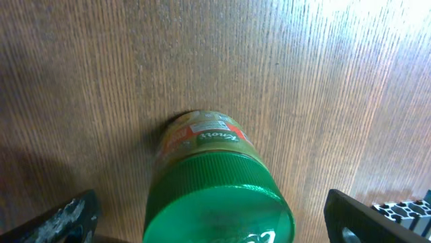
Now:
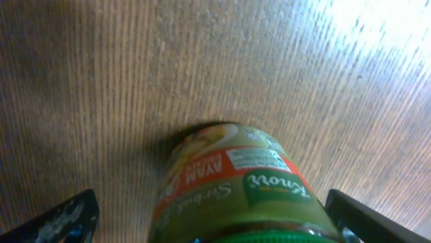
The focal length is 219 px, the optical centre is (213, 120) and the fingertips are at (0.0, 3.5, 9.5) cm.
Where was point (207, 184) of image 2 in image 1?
[178, 143]
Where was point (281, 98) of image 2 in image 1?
[227, 88]
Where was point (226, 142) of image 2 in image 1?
[190, 121]
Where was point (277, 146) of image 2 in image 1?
[226, 119]
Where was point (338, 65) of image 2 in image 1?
[259, 58]
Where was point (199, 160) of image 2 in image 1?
[174, 134]
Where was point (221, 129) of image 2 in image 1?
[188, 115]
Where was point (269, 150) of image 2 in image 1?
[217, 121]
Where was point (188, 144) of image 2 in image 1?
[169, 128]
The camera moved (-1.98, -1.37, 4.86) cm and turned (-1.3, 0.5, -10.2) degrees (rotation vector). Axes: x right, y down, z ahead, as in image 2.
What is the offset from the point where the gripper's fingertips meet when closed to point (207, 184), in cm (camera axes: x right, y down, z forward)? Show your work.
In image 1: (178, 143)
Lens distortion: small
Corrected for the turn = (178, 143) rotated by (1.3, -0.5, 10.2) degrees = (173, 131)
Shift in y = 131 - 184 = -53 px
Pixels from centre = 131 - 120 = 11 px
Depth = (focal length * move down - pixels from centre * move ahead) / shift = (219 * (-1.37) - 11 * 4.86) / (-53) = (-300.03 - 53.46) / (-53) = -353.49 / (-53) = 6.7 cm
Right of the camera = (x - centre x) * depth / focal length = (207 - 213) * 6.7 / 219 = -0.2 cm
Down from the camera = (y - centre y) * depth / focal length = (184 - 120) * 6.7 / 219 = 2.0 cm
From the fingertips = (right, down, depth) - fingertips = (-0.2, 2.0, 6.7) - (0.0, 3.5, 9.5) = (-0.2, -1.5, -2.8) cm
Between the fingers? no
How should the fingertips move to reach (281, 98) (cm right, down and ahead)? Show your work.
In image 1: (227, 88)
Lens distortion: small
Corrected for the turn = (227, 88) rotated by (1.3, -0.5, 10.2) degrees = (231, 86)
Shift in x = 231 - 281 = -50 px
Pixels from centre = 231 - 213 = 18 px
Depth = (focal length * move right - pixels from centre * move ahead) / shift = (219 * (-1.98) - 18 * 4.86) / (-50) = (-433.62 - 87.48) / (-50) = -521.1 / (-50) = 10.4 cm
Right of the camera = (x - centre x) * depth / focal length = (281 - 213) * 10.4 / 219 = 3.2 cm
Down from the camera = (y - centre y) * depth / focal length = (98 - 120) * 10.4 / 219 = -1.0 cm
From the fingertips = (right, down, depth) - fingertips = (3.2, -1.0, 10.4) - (0.0, 3.5, 9.5) = (3.2, -4.5, 0.9) cm
Between the fingers? no
